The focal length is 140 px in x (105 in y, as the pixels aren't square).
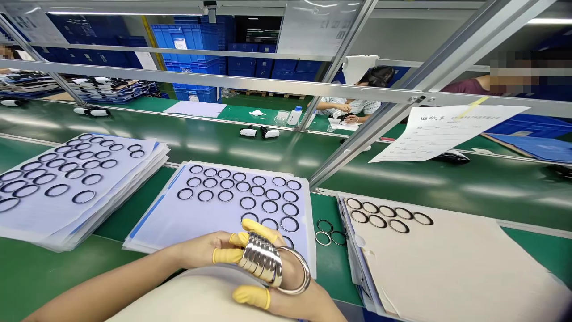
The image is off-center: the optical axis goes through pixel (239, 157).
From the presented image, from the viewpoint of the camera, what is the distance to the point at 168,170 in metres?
0.768

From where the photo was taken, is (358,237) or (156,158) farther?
(156,158)

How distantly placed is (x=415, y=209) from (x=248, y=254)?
80.4cm

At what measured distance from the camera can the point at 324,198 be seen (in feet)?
2.078

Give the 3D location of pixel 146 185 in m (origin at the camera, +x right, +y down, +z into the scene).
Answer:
(-0.442, 0.177, 0.673)

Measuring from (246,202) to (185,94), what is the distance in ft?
5.579

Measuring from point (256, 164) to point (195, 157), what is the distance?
22.16 inches

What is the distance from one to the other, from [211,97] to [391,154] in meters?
1.755

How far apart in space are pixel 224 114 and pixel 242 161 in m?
0.591

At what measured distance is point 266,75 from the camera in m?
3.800

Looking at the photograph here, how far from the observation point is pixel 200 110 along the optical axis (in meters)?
1.324

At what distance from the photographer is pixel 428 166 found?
774 millimetres

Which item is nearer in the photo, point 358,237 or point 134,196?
point 358,237

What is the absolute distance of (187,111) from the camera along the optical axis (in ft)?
4.227

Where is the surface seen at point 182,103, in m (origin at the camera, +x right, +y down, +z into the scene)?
(-0.599, -0.764, 1.504)

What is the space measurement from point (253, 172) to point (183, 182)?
0.283 m

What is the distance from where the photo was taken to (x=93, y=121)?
1.296 metres

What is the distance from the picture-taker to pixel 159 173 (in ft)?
2.403

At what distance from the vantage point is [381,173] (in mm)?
752

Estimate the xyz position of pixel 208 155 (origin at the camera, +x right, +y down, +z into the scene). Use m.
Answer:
(-0.294, -0.029, 1.343)
